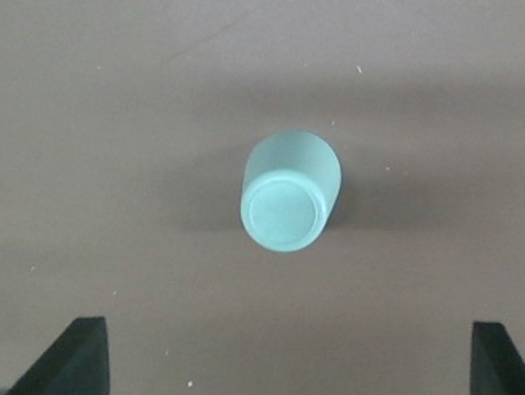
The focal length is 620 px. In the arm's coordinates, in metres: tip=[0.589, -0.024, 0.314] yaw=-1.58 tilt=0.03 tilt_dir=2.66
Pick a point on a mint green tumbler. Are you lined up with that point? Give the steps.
Mint green tumbler: pixel (292, 168)
Going straight down, the gripper lands at: (325, 129)
Error right in the image ≈ -0.020 m
Error up in the image ≈ -0.013 m
Image right, in the arm's axes = (cos(yaw), sin(yaw)) = (cos(-1.58), sin(-1.58)) = (-0.009, -1.000)
Image up, in the arm's axes = (-sin(yaw), cos(yaw)) = (1.000, -0.009)
Move = error right · image right + error up · image up = -0.020 · (-0.009, -1.000) + (-0.013) · (1.000, -0.009) = (-0.013, 0.020) m
Target = tip + move = (0.589, -0.024) + (-0.013, 0.020) = (0.576, -0.004) m
Distance to move = √((-0.013)² + 0.020²) = 0.024 m
Lined up (within 0.02 m)? 0.024 ≥ 0.02, so no
